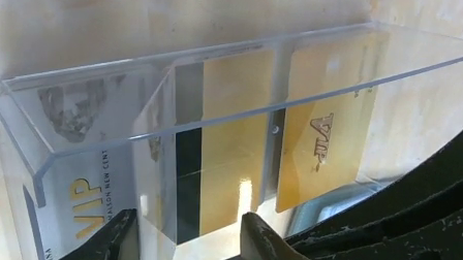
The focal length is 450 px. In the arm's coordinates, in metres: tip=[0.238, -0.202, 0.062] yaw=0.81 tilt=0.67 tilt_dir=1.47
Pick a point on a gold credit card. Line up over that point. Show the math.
Gold credit card: pixel (333, 64)
Spot straight below the gripper: (135, 177)
Offset right in the image ≈ 0.101 m
Offset up in the image ≈ 0.034 m
Image right, in the arm's axes = (cos(yaw), sin(yaw)) = (cos(0.81), sin(0.81)) = (0.689, 0.724)
Image up, in the arm's axes = (-sin(yaw), cos(yaw)) = (-0.724, 0.689)
Move = offset right × image right + offset up × image up = 0.101 × (0.689, 0.724) + 0.034 × (-0.724, 0.689) = (0.045, 0.097) m
New position = tip + move = (0.238, -0.202) + (0.045, 0.097) = (0.283, -0.105) m
Length of the move = √(0.045² + 0.097²) = 0.107 m
Lined up before the move (within 0.02 m)? 0.107 ≥ 0.02, so no
